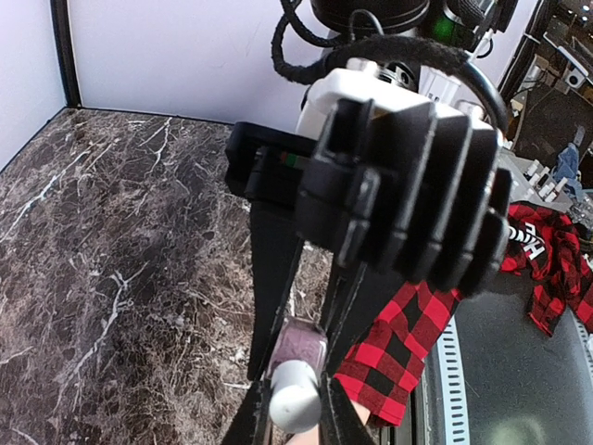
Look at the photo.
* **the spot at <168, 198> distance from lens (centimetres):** 47.2
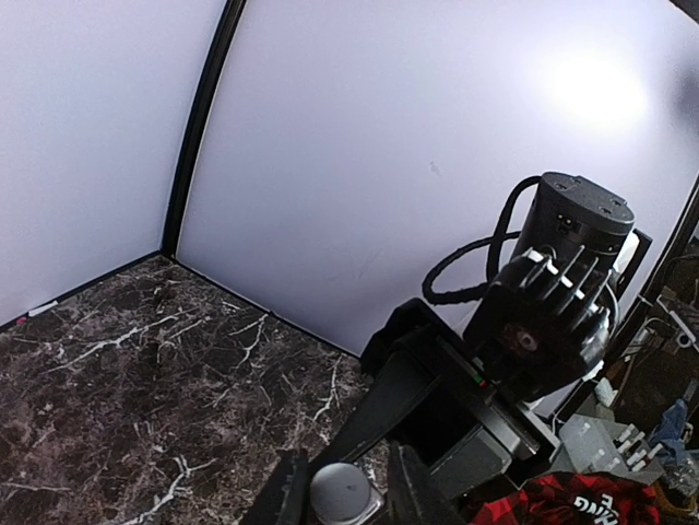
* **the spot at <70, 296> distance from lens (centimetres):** 55.6
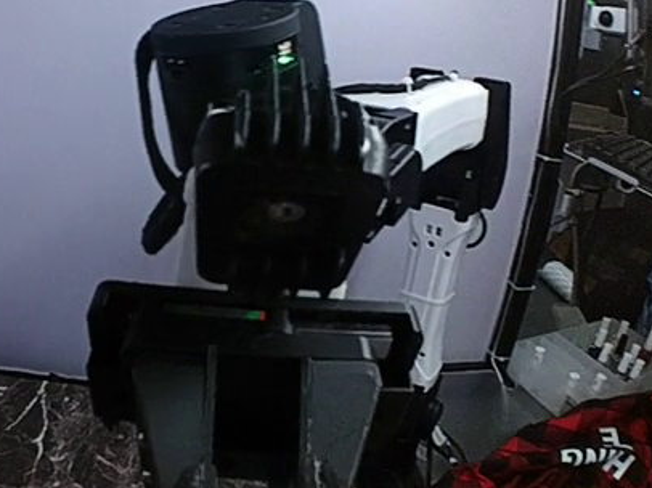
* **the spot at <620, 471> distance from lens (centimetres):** 58.4
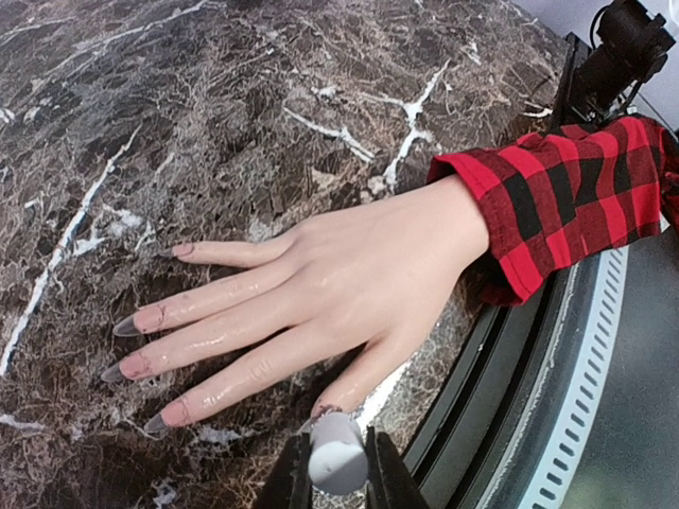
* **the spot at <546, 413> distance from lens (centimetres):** 18.9
